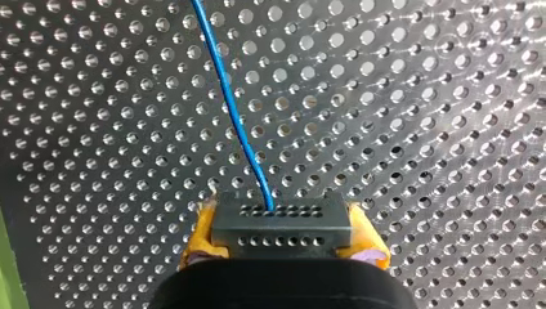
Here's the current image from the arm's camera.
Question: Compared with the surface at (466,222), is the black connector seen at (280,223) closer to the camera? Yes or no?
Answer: yes

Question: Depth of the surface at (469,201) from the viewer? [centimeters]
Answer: 28.5 centimeters

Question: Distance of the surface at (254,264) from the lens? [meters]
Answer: 0.082 meters

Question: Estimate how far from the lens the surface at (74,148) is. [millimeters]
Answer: 317 millimeters

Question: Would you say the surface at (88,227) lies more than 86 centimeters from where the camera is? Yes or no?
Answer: no

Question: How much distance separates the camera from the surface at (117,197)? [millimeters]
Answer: 326 millimeters

